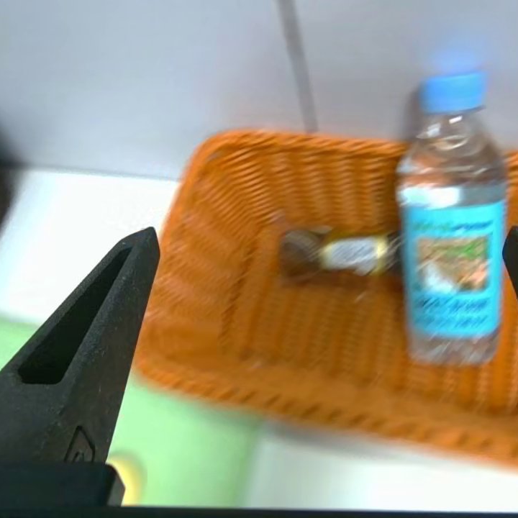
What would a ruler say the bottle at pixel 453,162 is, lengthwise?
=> 193 mm
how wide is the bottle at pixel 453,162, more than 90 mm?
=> No
